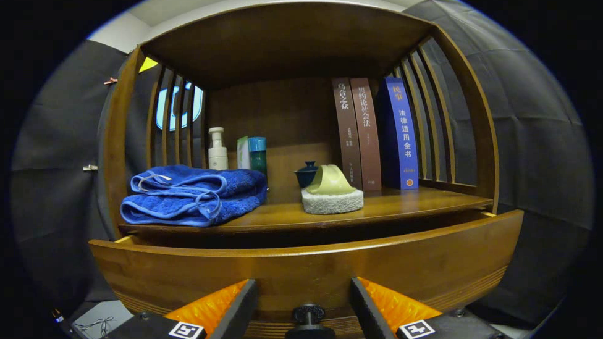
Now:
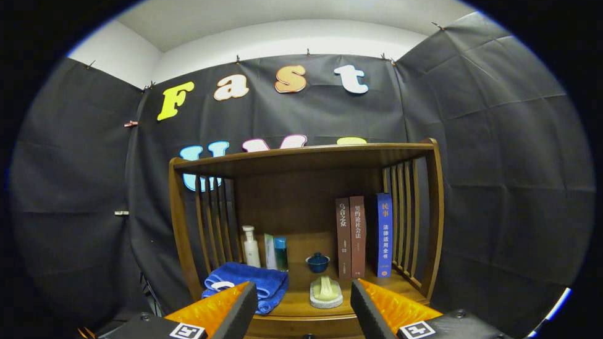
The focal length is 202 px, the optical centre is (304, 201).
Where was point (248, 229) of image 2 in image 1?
[215, 130]
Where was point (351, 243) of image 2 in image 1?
[359, 133]
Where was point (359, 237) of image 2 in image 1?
[368, 126]
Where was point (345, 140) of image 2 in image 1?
hidden
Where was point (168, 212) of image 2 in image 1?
[138, 160]
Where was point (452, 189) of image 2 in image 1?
[458, 125]
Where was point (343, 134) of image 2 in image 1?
hidden
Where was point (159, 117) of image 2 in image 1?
[141, 70]
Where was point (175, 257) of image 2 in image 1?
hidden
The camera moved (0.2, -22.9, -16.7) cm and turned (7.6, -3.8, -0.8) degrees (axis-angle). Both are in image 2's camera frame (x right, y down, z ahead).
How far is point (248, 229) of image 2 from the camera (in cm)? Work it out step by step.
Same point in image 1: (215, 130)
Lens distortion: too large to triangulate
Depth by eye ≈ 59.8 cm
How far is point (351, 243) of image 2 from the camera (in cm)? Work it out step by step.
Same point in image 1: (359, 133)
Lens distortion: too large to triangulate
Depth by eye ≈ 53.4 cm
